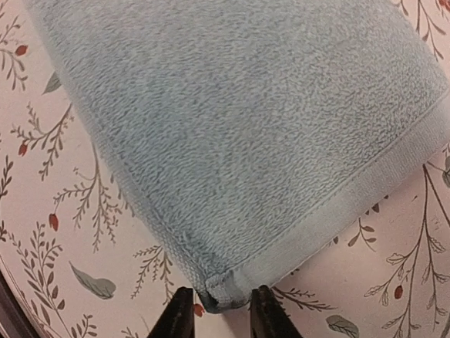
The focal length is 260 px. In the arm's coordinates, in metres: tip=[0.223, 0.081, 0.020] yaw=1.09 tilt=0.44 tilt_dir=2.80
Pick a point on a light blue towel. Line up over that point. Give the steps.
Light blue towel: at (253, 109)
Spot straight below the gripper: (224, 287)
Gap right in the picture ≈ 0.013 m
Gap up in the picture ≈ 0.073 m
Picture right, in the arm's axes = (cos(yaw), sin(yaw)) = (cos(1.09), sin(1.09)) = (0.462, 0.887)
Picture up, in the arm's axes = (-sin(yaw), cos(yaw)) = (-0.887, 0.462)
Move = gap right × picture right + gap up × picture up = 0.013 × (0.462, 0.887) + 0.073 × (-0.887, 0.462) = (-0.059, 0.045) m
New position = tip + move = (0.223, 0.081) + (-0.059, 0.045) = (0.164, 0.126) m
Distance to move = √((-0.059)² + 0.045²) = 0.074 m
Lined up before moving (within 0.02 m)? 0.074 ≥ 0.02, so no
